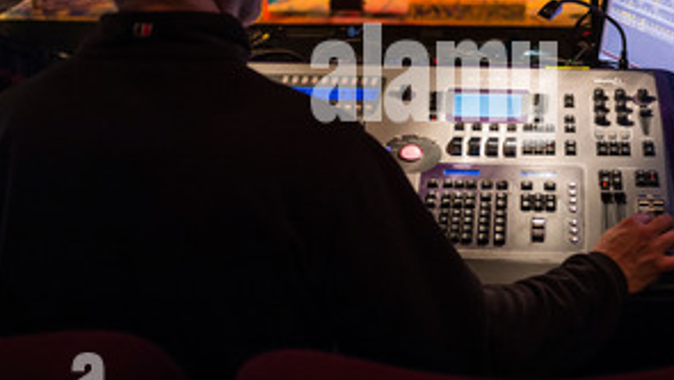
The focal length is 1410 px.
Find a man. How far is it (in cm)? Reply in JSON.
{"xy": [229, 172], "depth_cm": 149.9}
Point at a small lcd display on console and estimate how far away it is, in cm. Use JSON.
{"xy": [487, 106], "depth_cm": 212.6}
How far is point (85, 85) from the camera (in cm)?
155.6
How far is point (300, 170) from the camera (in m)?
1.502
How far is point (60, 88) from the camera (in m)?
1.560
